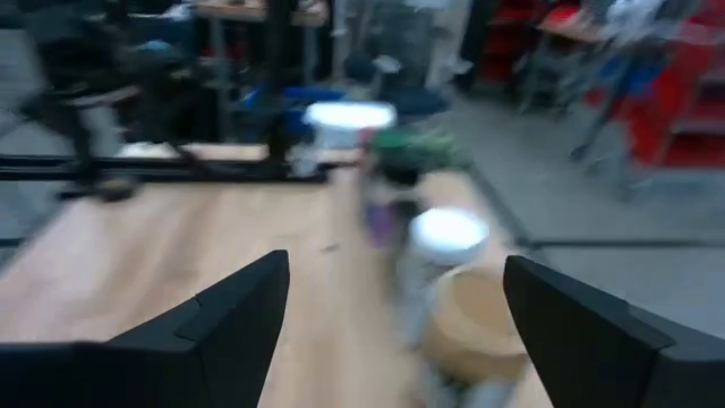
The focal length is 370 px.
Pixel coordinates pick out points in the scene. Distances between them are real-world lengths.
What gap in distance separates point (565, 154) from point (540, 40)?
130.7 cm

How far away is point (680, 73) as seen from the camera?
94.95 inches

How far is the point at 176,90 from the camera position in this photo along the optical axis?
42.5 cm

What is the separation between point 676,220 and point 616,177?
61.5 centimetres

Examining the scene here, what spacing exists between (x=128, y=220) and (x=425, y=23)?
3.168 metres

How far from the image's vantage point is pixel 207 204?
69.3 cm

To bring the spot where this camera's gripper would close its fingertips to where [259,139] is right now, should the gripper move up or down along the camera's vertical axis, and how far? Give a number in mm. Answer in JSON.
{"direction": "up", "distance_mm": 149}

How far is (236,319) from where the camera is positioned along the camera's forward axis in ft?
0.234

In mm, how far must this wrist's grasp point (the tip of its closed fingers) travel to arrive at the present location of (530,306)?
36

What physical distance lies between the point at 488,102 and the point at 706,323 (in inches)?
130.50

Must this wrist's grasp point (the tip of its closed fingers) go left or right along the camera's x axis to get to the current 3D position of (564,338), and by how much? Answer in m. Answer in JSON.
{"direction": "right", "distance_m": 0.033}

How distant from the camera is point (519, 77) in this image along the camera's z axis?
430.4 centimetres

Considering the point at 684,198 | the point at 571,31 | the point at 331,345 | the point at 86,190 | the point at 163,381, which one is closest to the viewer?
the point at 163,381

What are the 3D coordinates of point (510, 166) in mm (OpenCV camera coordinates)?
(1211, -330, 3036)

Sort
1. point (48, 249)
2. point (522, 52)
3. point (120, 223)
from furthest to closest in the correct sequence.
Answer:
point (522, 52), point (120, 223), point (48, 249)

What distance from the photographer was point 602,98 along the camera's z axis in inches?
124.66

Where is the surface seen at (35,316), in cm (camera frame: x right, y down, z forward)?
(-40.9, 13.8, 45.4)

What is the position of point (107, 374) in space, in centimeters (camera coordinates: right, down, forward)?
(-2.9, 1.9, 4.1)

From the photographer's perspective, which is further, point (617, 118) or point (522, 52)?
point (522, 52)

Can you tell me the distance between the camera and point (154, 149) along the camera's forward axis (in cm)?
84.0

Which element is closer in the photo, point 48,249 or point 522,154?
point 48,249

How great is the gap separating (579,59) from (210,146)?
12.236 feet

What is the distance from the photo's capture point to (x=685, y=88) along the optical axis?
2370 millimetres

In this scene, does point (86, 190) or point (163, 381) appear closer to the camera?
point (163, 381)

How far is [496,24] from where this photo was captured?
13.616ft

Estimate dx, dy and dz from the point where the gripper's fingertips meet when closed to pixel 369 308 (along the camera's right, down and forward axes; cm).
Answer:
(-0.2, 12.5, 40.4)

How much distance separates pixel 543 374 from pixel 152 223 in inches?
26.70
